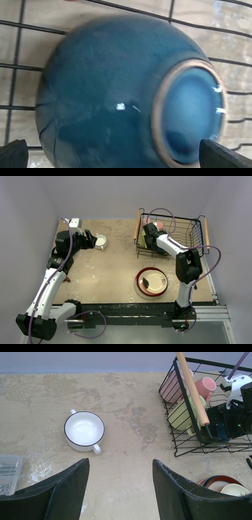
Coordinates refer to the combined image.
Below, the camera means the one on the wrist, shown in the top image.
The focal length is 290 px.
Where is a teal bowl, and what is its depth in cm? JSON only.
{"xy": [109, 102], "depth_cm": 13.5}
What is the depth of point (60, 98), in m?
0.147
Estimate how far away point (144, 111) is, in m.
0.132
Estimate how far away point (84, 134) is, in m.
0.139
